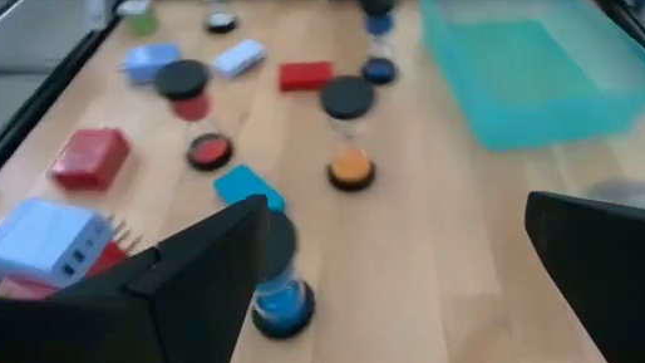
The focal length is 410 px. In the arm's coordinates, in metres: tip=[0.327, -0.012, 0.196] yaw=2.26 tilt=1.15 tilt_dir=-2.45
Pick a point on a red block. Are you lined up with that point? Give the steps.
Red block: pixel (88, 157)
Going straight down, the gripper lands: below the picture
Gap right in the picture ~ -0.269 m
Gap up in the picture ~ 0.192 m
Picture right, in the arm's axes = (cos(yaw), sin(yaw)) = (cos(2.26), sin(2.26)) = (-0.636, 0.772)
Picture up, in the arm's axes = (-sin(yaw), cos(yaw)) = (-0.772, -0.636)
Move = gap right * picture right + gap up * picture up = -0.269 * (-0.636, 0.772) + 0.192 * (-0.772, -0.636) = (0.023, -0.330) m
New position = tip + move = (0.327, -0.012) + (0.023, -0.330) = (0.350, -0.342) m
Length of the move = sqrt(0.023**2 + (-0.330)**2) = 0.331 m
Lined up (within 0.02 m)? 0.331 >= 0.02, so no
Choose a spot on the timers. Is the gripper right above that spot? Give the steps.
Timers: pixel (346, 133)
Going straight down, the gripper lands: below the picture
Gap right in the picture ~ -0.028 m
Gap up in the picture ~ 0.180 m
Picture right, in the arm's axes = (cos(yaw), sin(yaw)) = (cos(2.26), sin(2.26)) = (-0.636, 0.772)
Picture up, in the arm's axes = (-sin(yaw), cos(yaw)) = (-0.772, -0.636)
Move = gap right * picture right + gap up * picture up = -0.028 * (-0.636, 0.772) + 0.180 * (-0.772, -0.636) = (-0.121, -0.136) m
New position = tip + move = (0.327, -0.012) + (-0.121, -0.136) = (0.206, -0.148) m
Length of the move = sqrt((-0.121)**2 + (-0.136)**2) = 0.182 m
Lined up (within 0.02 m)? 0.182 >= 0.02, so no
